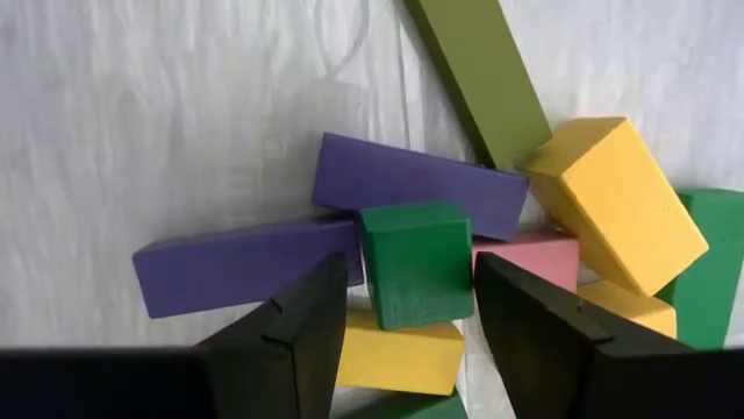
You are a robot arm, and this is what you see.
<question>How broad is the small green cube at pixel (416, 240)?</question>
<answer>0.029 metres</answer>
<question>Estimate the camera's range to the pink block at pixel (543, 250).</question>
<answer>0.144 metres</answer>
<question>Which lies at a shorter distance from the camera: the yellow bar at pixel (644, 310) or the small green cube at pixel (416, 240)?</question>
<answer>The small green cube</answer>
